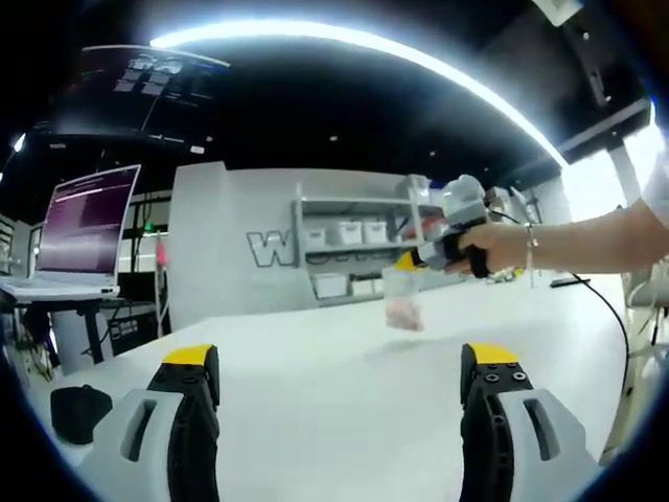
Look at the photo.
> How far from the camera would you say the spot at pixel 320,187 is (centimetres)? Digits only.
326
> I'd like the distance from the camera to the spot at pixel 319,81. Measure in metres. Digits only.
1.82
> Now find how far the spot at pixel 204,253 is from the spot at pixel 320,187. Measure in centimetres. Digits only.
191
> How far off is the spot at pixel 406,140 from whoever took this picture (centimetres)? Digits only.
288
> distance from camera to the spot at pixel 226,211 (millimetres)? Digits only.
2689
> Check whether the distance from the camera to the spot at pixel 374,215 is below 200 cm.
no
